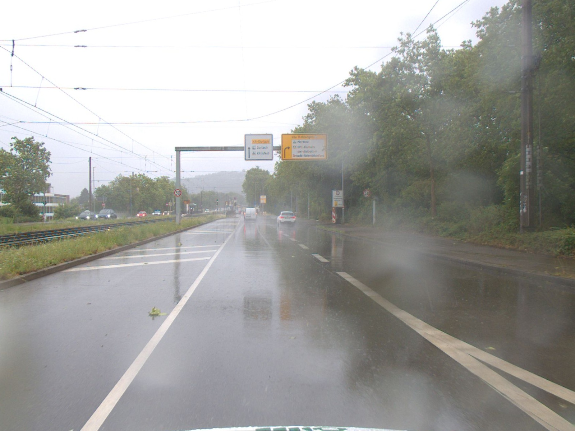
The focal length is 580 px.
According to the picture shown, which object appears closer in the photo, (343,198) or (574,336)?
(574,336)

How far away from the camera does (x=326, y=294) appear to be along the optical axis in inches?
1822

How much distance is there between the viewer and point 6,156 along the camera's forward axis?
68.3m

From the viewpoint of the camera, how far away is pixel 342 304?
151 feet

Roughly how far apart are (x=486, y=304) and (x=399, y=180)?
40325 mm

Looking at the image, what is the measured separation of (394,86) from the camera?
112 feet

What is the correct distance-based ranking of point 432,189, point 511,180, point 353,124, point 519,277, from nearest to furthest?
point 519,277
point 511,180
point 432,189
point 353,124

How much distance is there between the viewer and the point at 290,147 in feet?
151

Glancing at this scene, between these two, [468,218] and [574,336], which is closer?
[574,336]

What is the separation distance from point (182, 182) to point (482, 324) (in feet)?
129

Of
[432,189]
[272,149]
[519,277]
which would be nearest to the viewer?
[519,277]

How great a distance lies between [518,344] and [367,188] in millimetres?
40045

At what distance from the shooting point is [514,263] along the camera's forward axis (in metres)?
16.1

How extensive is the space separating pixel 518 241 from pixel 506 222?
9.92 ft

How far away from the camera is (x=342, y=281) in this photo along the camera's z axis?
46153 mm

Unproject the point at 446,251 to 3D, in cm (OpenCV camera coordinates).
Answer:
(544, 119, 2011)

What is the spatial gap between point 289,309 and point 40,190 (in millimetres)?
48094

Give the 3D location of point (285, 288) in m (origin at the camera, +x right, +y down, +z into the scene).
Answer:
(-0.19, 5.55, 46.14)

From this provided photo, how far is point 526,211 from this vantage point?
896 inches

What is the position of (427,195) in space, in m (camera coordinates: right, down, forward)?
(9.35, -1.27, 39.00)

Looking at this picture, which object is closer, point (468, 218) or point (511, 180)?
point (511, 180)

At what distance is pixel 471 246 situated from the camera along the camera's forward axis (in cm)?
2284

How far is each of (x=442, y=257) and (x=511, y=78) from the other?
63.5 feet
